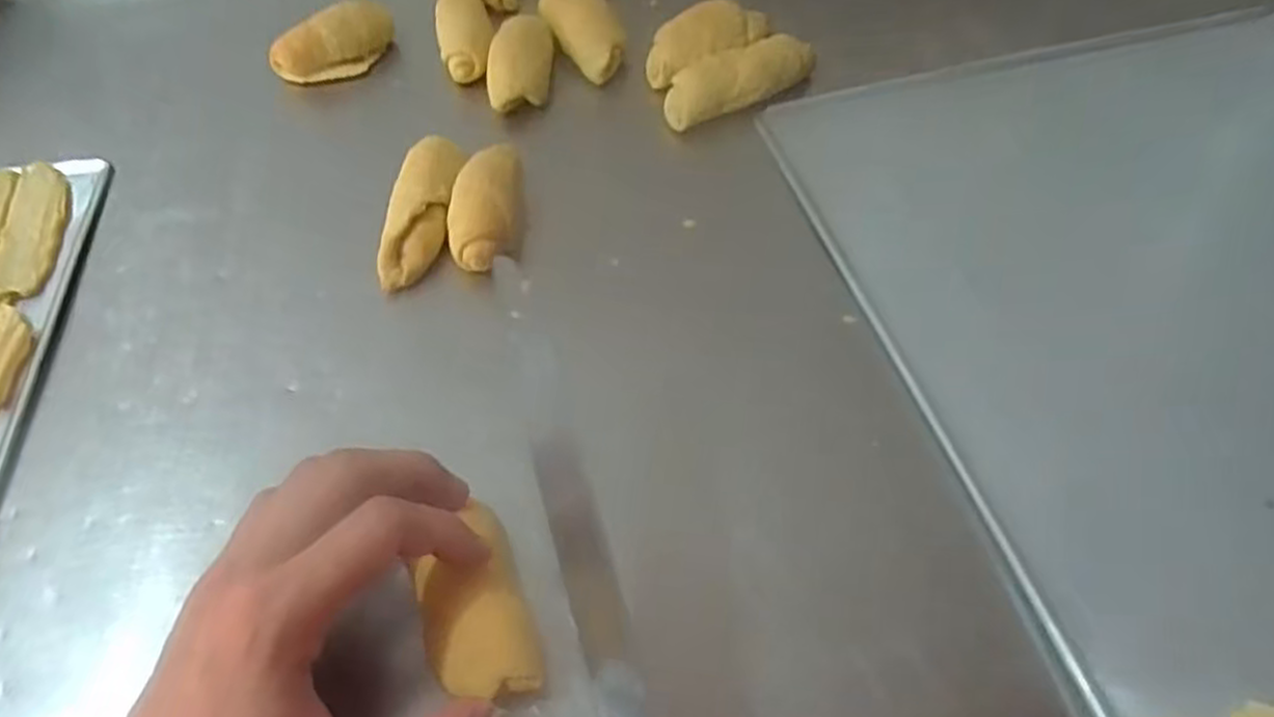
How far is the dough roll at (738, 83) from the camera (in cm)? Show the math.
Opposite edges: (662, 107), (812, 49)
Real span: about 9.6 cm
Apparent span = sqrt((812 - 662)^2 + (107 - 49)^2) = 161 px
Focal length: about 820 px
Distance = focal length * real span / apparent span = 820 * 9.6 / 161 = 48.9 cm
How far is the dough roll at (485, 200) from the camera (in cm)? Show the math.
Opposite edges: (486, 147), (486, 273)
Real span: about 6.7 cm
Apparent span = 273 - 147 = 126 px
Distance = focal length * real span / apparent span = 820 * 6.7 / 126 = 43.6 cm
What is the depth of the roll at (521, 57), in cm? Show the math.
Opposite edges: (519, 13), (508, 113)
Real span: about 6.3 cm
Apparent span = sqrt((519 - 508)^2 + (113 - 13)^2) = 101 px
Distance = focal length * real span / apparent span = 820 * 6.3 / 101 = 51.1 cm
